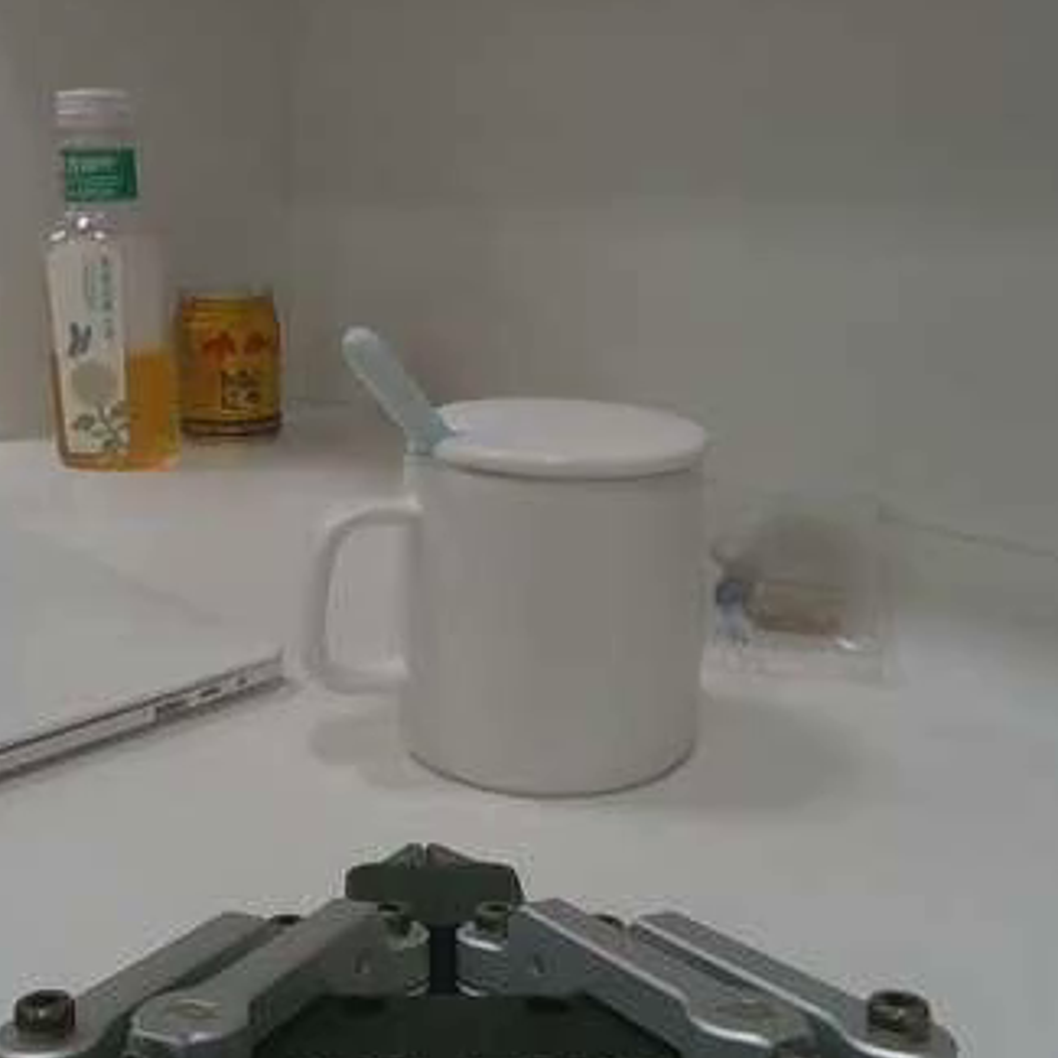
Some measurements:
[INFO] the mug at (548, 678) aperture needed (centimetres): 11.1
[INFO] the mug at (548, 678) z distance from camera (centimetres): 34.4
